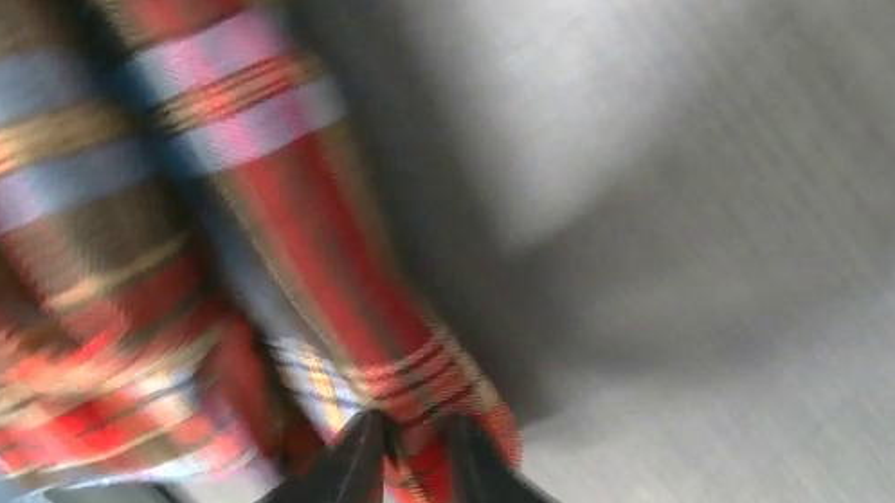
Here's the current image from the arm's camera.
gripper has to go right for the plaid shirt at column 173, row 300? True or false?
False
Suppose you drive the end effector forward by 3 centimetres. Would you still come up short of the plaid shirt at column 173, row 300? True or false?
False
